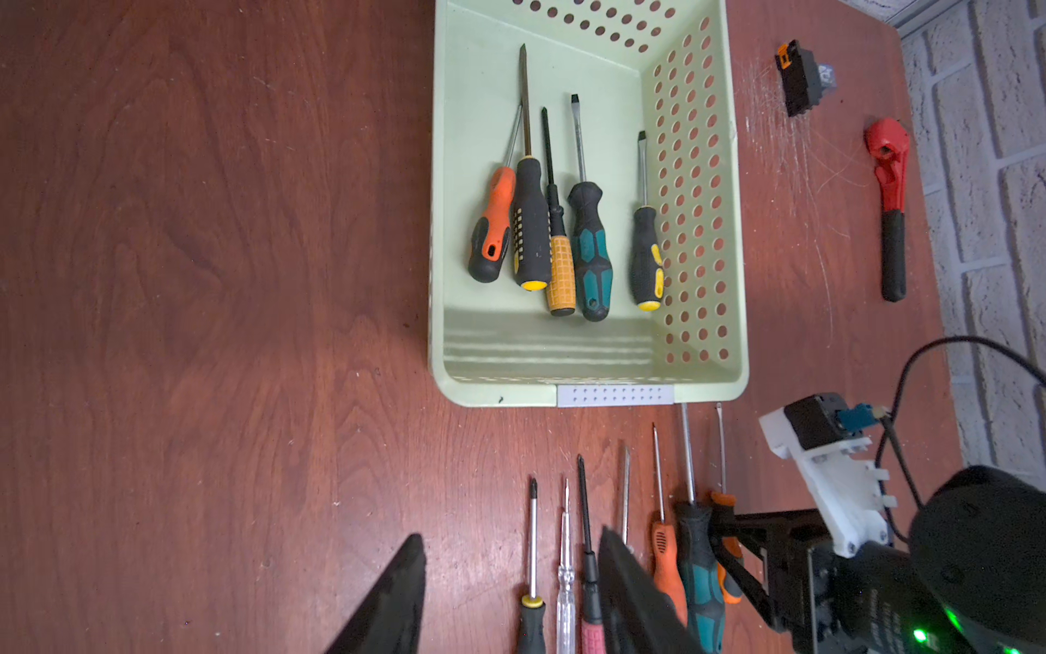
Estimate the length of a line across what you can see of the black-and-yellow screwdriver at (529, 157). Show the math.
Real size: about 19.7 cm
Edge pixels: (526, 49), (533, 290)
Apparent size = sqrt((533 - 526)^2 + (290 - 49)^2) = 241 px
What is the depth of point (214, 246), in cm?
21.8
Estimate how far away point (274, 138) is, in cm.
23.5
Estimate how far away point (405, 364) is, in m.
0.248
